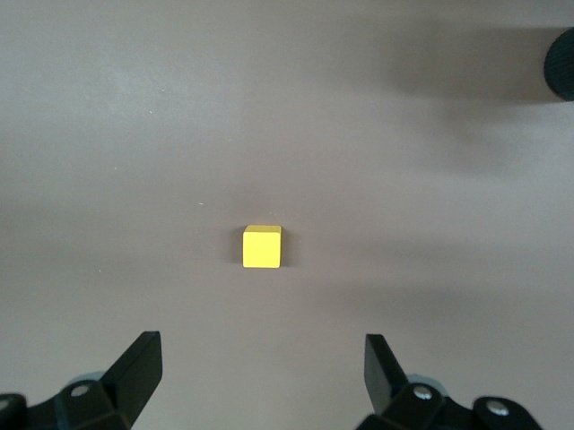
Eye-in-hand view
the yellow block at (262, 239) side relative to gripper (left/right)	Left.
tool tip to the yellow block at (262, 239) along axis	299 mm.
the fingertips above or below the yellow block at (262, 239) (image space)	Below.
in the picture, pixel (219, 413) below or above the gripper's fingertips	Below.
